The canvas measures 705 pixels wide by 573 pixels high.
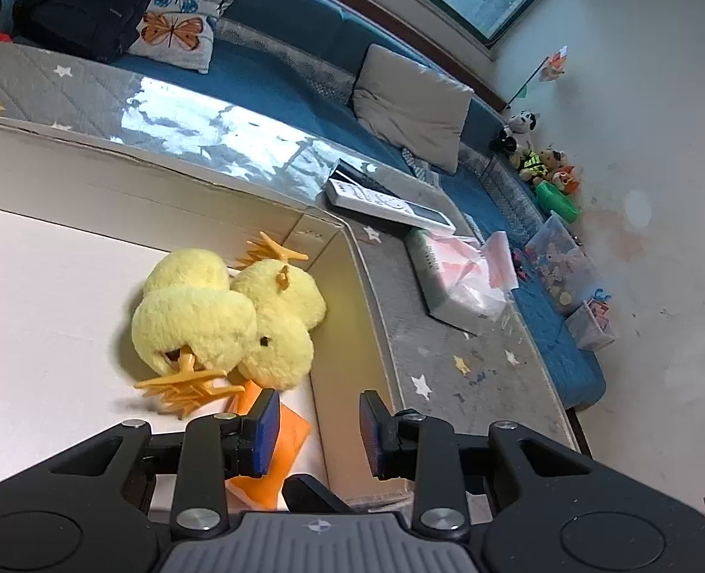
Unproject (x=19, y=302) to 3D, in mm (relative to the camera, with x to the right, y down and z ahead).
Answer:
(-181, 7, 176)

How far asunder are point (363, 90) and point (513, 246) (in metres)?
0.97

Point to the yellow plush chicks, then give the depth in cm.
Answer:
(229, 319), 18.8 cm

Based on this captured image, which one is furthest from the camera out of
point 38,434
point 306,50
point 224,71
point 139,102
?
point 306,50

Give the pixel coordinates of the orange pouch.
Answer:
[279, 456]

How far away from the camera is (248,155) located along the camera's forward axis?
40.7cm

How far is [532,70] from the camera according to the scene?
2264 millimetres

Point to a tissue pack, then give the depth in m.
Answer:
(459, 279), 0.403 m

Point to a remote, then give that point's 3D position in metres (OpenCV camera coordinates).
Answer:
(386, 199), at (0.038, -0.096, 0.459)

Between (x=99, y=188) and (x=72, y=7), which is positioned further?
(x=72, y=7)

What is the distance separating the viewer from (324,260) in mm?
291

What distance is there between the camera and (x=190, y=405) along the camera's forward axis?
191mm

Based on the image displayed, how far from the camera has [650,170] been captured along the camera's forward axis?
1633mm

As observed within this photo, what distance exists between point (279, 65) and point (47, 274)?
1.61m

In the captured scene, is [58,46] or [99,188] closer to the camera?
[99,188]

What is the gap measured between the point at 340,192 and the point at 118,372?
29.2cm

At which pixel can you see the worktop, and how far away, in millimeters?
(55,89), 290 millimeters

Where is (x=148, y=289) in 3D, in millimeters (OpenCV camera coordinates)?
(-105, 1, 198)

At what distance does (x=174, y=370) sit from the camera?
0.19 meters

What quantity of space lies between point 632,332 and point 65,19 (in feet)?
7.95

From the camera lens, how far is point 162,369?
0.603ft

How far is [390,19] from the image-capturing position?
1.90m
